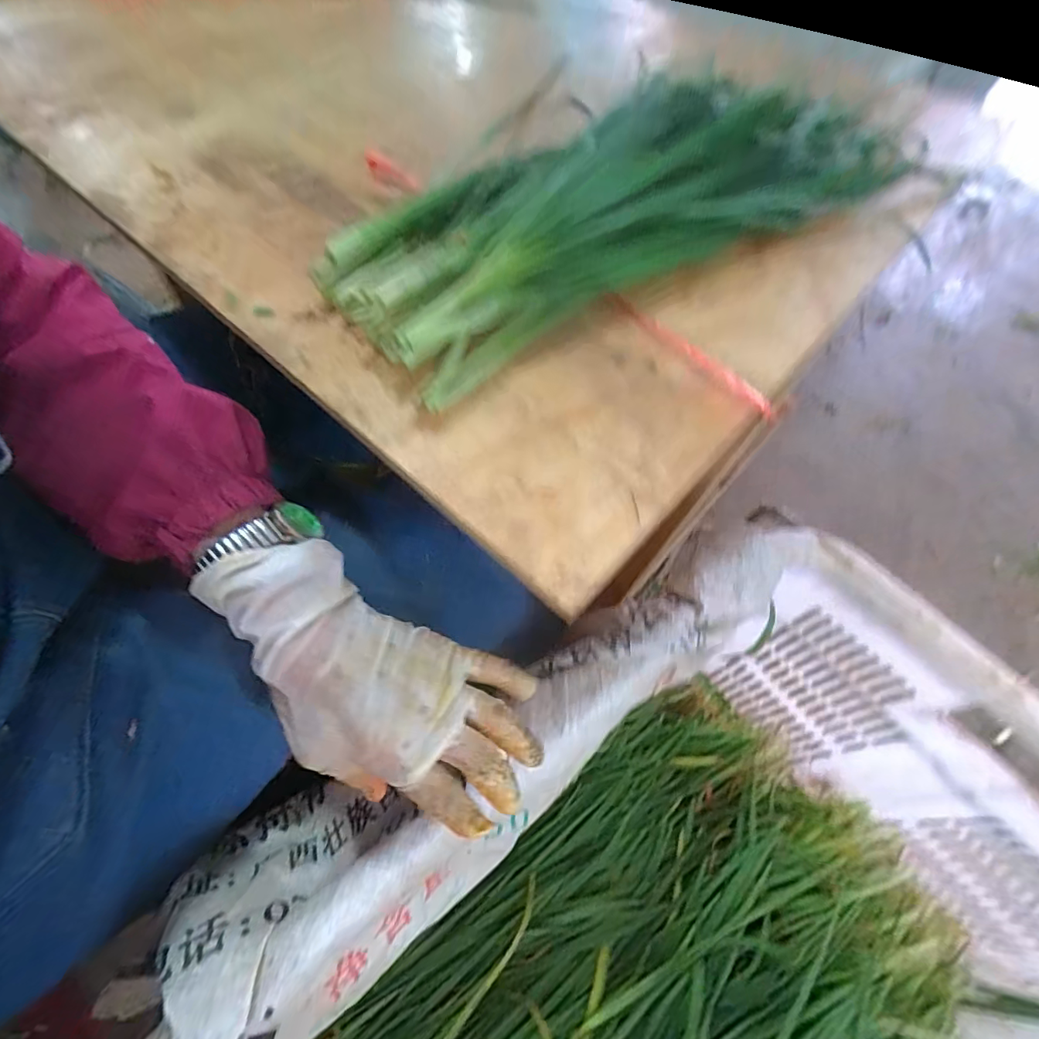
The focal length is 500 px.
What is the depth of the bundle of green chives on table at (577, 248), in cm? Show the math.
Edges: (367, 339), (836, 107)
Actual size ≈ 31.8 cm
Apparent size = √((836 − 367)² + (339 − 107)²) = 523 px
Distance = focal length × actual size ÷ apparent size = 500 × 31.8 ÷ 523 = 30.4 cm
